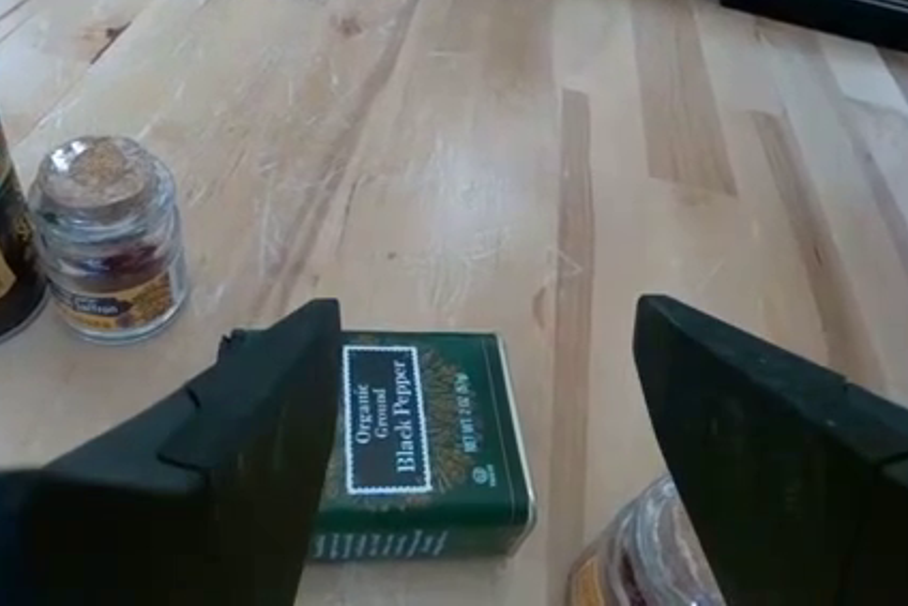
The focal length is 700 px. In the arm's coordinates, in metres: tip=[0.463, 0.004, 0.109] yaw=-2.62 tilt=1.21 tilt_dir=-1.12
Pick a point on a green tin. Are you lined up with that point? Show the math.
Green tin: at (429, 497)
Where the gripper would land if lowered vertically: (388, 597)
Gap right in the image ≈ 0.005 m
Gap up in the image ≈ 0.012 m
Image right, in the arm's axes = (cos(yaw), sin(yaw)) = (cos(-2.62), sin(-2.62)) = (-0.867, -0.498)
Image up, in the arm's axes = (-sin(yaw), cos(yaw)) = (0.498, -0.867)
Move = gap right × image right + gap up × image up = 0.005 × (-0.867, -0.498) + 0.012 × (0.498, -0.867) = (0.002, -0.013) m
New position = tip + move = (0.463, 0.004) + (0.002, -0.013) = (0.465, -0.009) m
Distance to move = √(0.002² + (-0.013)²) = 0.013 m
Lined up (within 0.02 m)? 0.013 < 0.02, so yes
